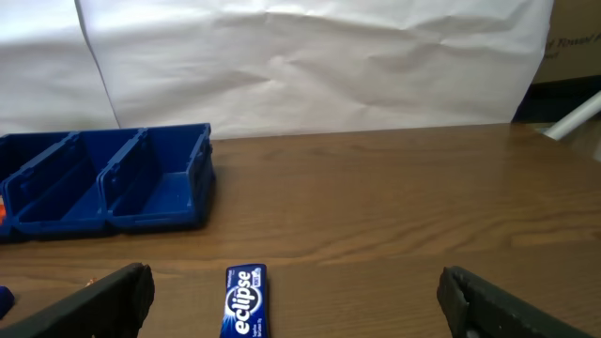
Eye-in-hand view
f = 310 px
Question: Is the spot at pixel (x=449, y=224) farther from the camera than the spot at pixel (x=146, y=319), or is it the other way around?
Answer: The spot at pixel (x=449, y=224) is further.

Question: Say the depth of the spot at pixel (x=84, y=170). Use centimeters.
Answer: It's roughly 45.3cm from the lens.

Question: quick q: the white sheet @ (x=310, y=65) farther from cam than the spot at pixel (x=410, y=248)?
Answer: Yep.

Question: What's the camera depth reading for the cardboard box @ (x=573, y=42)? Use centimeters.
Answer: The camera is 62.2cm from the cardboard box @ (x=573, y=42).

